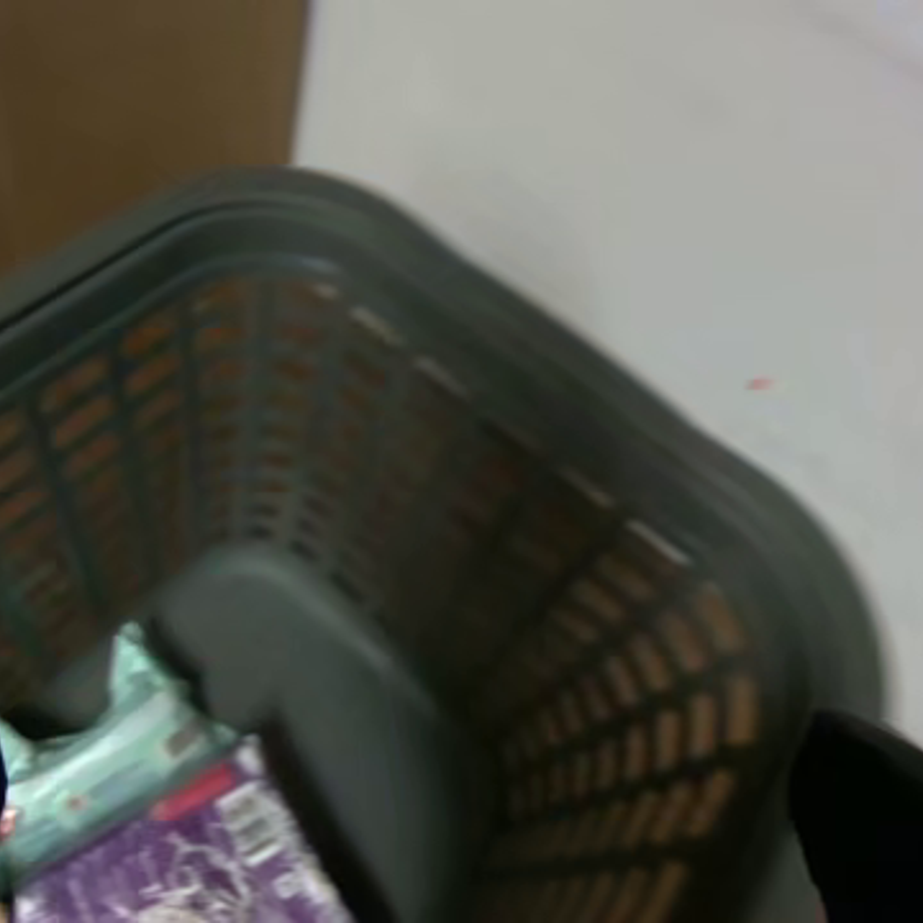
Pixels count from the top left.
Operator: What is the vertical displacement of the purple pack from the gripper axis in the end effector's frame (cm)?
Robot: Down 24.4 cm.
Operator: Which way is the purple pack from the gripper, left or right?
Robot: Left.
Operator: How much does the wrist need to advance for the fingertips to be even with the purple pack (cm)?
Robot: 17.8 cm.
